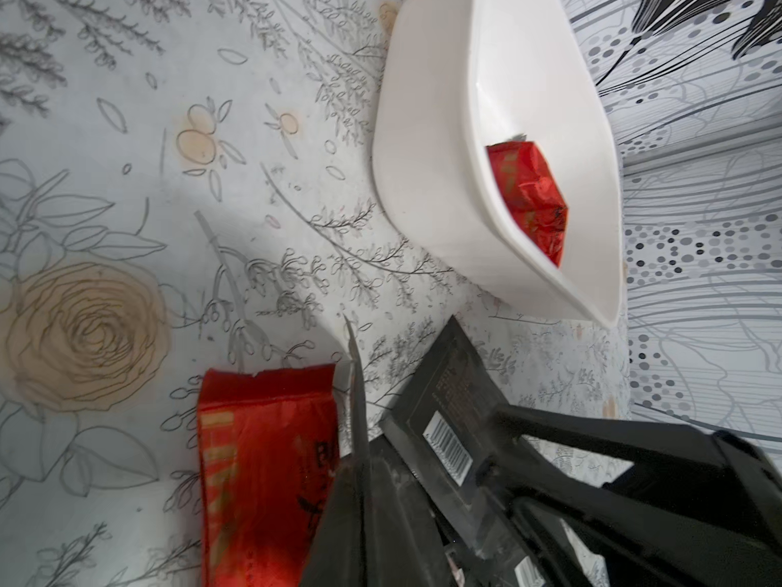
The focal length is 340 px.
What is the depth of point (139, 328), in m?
0.10
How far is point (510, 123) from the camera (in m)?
0.28
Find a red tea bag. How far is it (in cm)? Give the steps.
Position in the image: (529, 198)
Endpoints: (506, 142), (561, 259)
Apparent size = √((561 − 506)² + (259 − 142)²) = 129 px
Physical size ≈ 7.4 cm
Distance = focal length × physical size ÷ apparent size = 340 × 7.4 ÷ 129 = 19.5 cm
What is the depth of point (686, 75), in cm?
53.1
